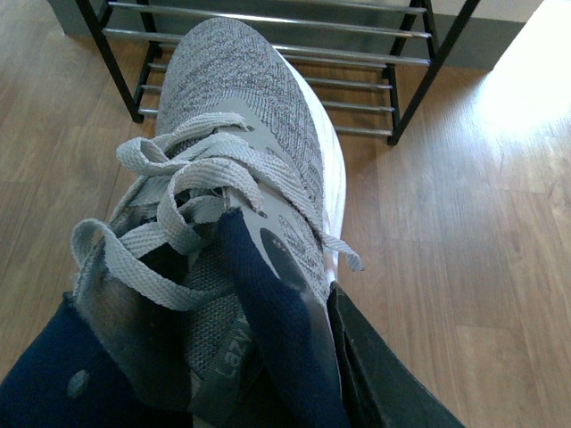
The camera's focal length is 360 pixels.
straight-line distance the point at (62,227) to the point at (56,292) (m) = 0.103
straight-line distance the point at (491,95) to the point at (551,163) (m) = 0.180
straight-line distance the point at (361,173) to the point at (469,213) (m) = 0.200
closest to lens, the point at (491,95) or the point at (62,227) = point at (62,227)
